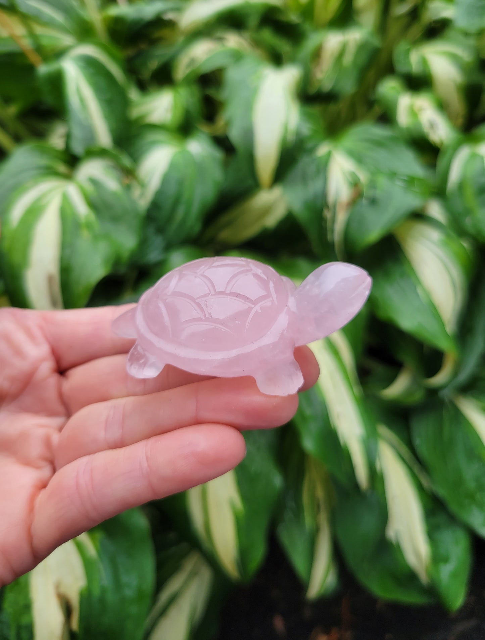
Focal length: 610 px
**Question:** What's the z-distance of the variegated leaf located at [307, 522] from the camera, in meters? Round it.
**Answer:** 0.25 meters

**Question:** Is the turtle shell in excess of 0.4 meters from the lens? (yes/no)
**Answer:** no

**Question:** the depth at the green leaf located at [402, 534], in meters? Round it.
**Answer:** 0.24 meters

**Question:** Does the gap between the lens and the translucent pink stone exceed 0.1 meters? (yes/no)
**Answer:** yes

